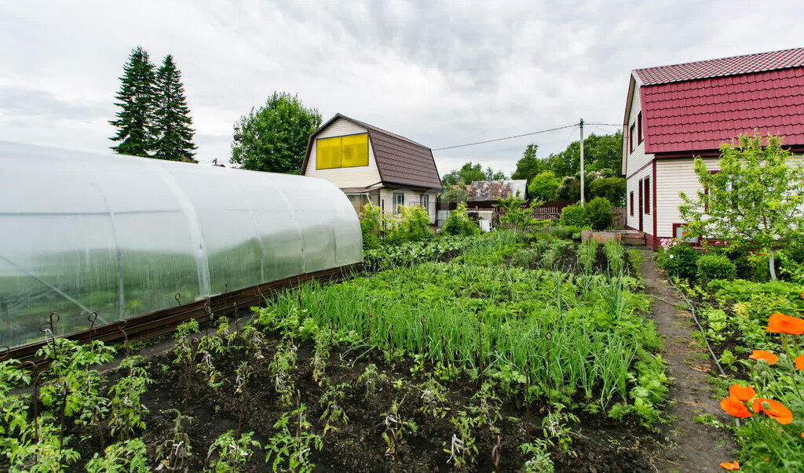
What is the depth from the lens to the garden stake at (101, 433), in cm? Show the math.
Edge pixels: (96, 405), (103, 454)
Physical size across the line of sight ≈ 31.5 cm
Apparent size = √((103 - 96)² + (454 - 405)²) = 49 px
Focal length ≈ 370 px
Distance = focal length · physical size / apparent size = 370 · 31.5 / 49 = 237.9 cm
